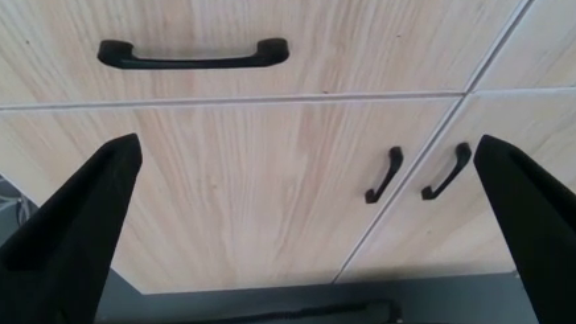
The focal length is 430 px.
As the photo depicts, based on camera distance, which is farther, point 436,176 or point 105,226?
point 436,176

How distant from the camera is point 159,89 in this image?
337 millimetres

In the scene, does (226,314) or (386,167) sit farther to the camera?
(226,314)

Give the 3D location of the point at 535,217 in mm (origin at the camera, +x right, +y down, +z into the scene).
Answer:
(58, 13, 104)

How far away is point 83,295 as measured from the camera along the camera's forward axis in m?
0.093

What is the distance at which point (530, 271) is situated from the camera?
10.6 centimetres

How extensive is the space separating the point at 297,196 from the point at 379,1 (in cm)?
30.0

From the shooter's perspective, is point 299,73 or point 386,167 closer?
point 299,73

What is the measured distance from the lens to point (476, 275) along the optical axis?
104.8 cm

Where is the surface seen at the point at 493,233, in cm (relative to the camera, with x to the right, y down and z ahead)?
(35.1, 12.2, 75.4)

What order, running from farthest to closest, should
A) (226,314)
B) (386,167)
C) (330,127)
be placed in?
1. (226,314)
2. (386,167)
3. (330,127)

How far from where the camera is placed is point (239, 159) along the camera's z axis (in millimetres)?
445

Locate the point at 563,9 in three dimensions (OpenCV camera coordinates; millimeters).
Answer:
(187, -103, 300)

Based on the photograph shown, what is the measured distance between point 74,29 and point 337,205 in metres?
0.388

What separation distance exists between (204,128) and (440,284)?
0.836 meters

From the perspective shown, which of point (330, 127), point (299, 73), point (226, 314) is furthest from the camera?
point (226, 314)

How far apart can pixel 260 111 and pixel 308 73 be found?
0.060 metres

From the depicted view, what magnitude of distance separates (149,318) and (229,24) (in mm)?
835

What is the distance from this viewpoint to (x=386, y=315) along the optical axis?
99.2 cm

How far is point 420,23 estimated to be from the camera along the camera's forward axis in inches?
11.76

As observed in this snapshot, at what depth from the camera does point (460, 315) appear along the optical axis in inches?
39.61

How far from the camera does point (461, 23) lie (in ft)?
0.992

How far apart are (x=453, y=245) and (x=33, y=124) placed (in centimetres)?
68.9
